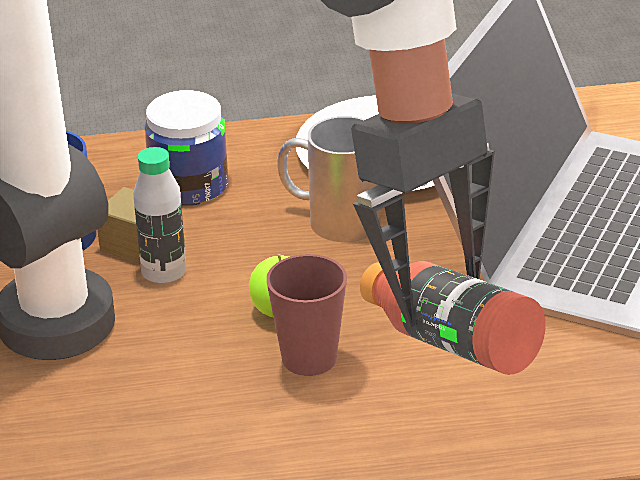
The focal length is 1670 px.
How far away does the point at column 241, row 109 sit from the point where this was shot (meters)? -> 3.5 metres
Measure the laptop at column 550, row 177 to the bottle at column 159, row 218, straight line. Measure in meters. -> 0.4 metres
Depth to the mug at column 329, row 179, please. Measure in meters. -> 1.7 metres
I'd like the distance from the camera to the laptop at column 550, row 177. Measure in meters. -> 1.8 metres
Give an estimate of the distance between the point at column 241, row 109 and the point at column 633, row 165. Measure in meters. -> 1.8 metres
Q: distance between the point at column 22, row 469 and the mug at column 329, row 179 (meters)? -> 0.4 metres
What distance separates the bottle at column 159, row 218 from the camera (meters)? -> 1.6 metres
What's the distance between the point at column 502, row 398 and the point at column 556, row 126 (meters)? -> 0.4 metres
